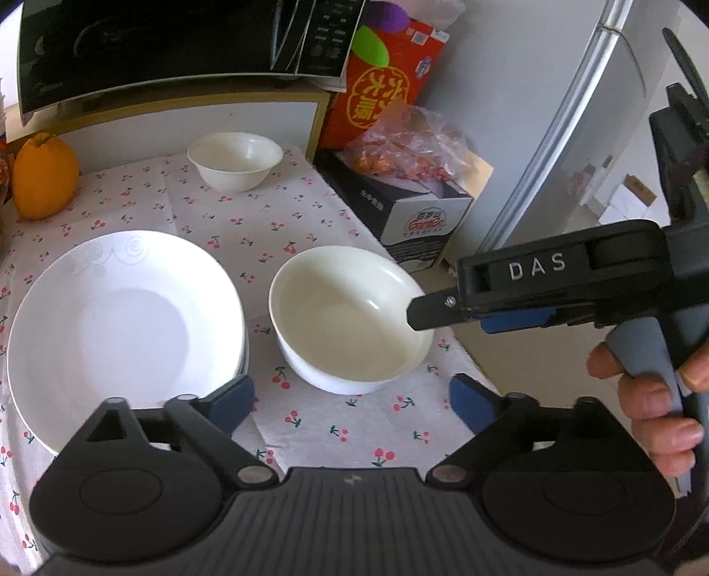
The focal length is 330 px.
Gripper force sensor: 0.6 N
What's the z-distance of the spot at (192, 205) from the camera?
328 millimetres

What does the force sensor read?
0.6 N

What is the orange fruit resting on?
The cherry-print tablecloth

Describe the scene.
A gripper with dark fingers is held over a table covered in a white cloth with red cherries. On the cloth are a large white plate, two white bowls and an orange fruit, with a dark screen behind them. To the right are a red bag, a black and white box with a plastic bag on it, a grey appliance and a hand holding a black device.

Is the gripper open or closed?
Open

